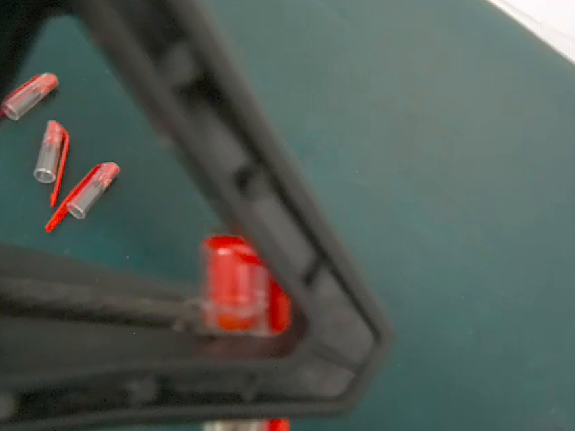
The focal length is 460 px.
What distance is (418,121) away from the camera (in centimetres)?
37.7

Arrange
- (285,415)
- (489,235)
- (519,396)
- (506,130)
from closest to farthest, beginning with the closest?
(285,415) < (519,396) < (489,235) < (506,130)

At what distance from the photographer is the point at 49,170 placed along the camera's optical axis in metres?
0.246

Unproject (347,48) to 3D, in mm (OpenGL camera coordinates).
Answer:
(47, 127, -399)

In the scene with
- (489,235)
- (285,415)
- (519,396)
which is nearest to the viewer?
(285,415)

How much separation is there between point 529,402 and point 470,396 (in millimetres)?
39

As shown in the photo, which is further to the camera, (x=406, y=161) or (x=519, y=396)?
(x=406, y=161)

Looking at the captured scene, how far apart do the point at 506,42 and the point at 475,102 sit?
0.347 feet

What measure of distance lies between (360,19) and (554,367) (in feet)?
0.977

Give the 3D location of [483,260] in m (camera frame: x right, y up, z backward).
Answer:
(0.129, -0.030, -0.323)

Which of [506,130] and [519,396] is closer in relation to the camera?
[519,396]

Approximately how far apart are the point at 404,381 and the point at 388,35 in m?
0.288

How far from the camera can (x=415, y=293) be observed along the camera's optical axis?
0.949 feet

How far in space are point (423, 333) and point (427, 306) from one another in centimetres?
1.8

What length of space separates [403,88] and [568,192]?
0.149 m

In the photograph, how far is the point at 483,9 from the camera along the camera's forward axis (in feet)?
1.650

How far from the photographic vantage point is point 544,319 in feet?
1.028

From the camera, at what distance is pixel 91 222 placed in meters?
0.240

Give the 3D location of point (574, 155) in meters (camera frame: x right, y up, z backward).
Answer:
(0.236, 0.044, -0.419)

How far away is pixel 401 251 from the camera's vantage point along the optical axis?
303mm

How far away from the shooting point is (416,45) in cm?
43.1

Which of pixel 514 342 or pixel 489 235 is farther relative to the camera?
pixel 489 235

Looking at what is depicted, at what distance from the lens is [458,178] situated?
14.07 inches
